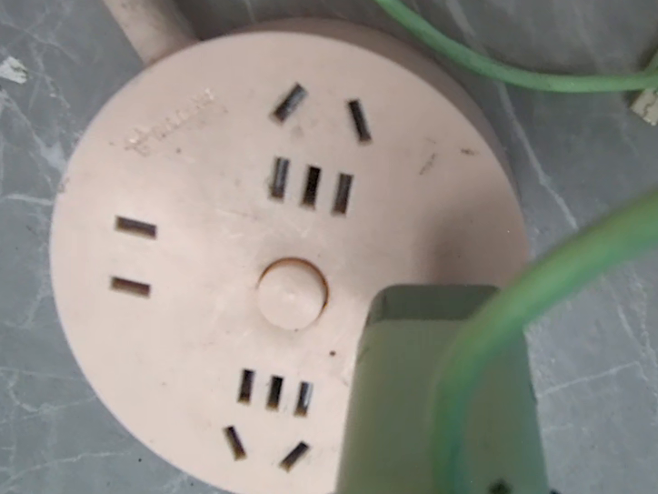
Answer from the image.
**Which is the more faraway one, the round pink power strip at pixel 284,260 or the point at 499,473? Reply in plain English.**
Checking the round pink power strip at pixel 284,260 against the point at 499,473, the farther from the camera turns out to be the round pink power strip at pixel 284,260.

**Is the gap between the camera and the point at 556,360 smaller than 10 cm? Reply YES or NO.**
NO

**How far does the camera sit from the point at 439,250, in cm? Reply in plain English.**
The camera sees the point at 439,250 at a depth of 11.8 cm.

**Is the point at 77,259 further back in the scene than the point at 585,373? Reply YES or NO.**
NO

